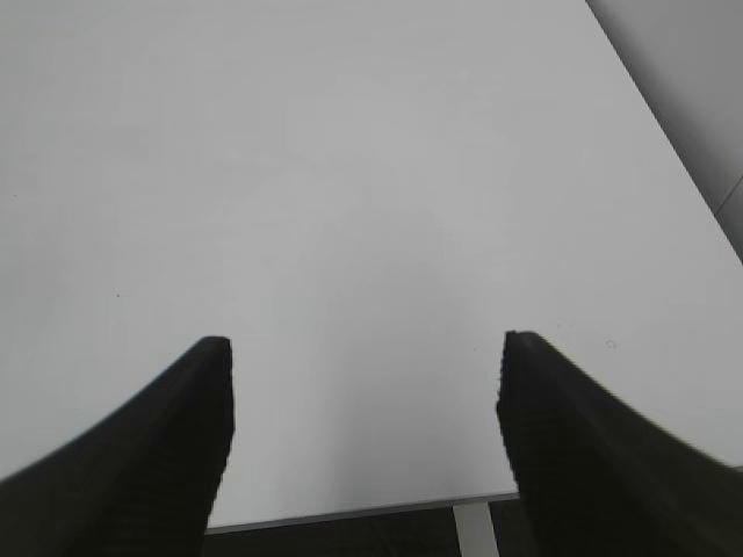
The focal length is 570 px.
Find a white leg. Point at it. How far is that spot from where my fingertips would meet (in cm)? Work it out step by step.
Where the fingertips would meet: at (368, 376), depth: about 12.1 cm
White leg: at (476, 533), depth: about 31.8 cm
Ahead = object depth - fingertip depth = 31.8 - 12.1 = 19.7 cm
Right of the fingertips: about 5.8 cm
Down from the fingertips: about 12.8 cm
Distance = sqrt(ahead^2 + right^2 + down^2) = sqrt(19.7^2 + 5.8^2 + 12.8^2) = 24.2 cm
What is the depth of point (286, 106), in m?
0.52
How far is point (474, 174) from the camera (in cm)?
47.2
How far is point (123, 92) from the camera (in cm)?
52.8
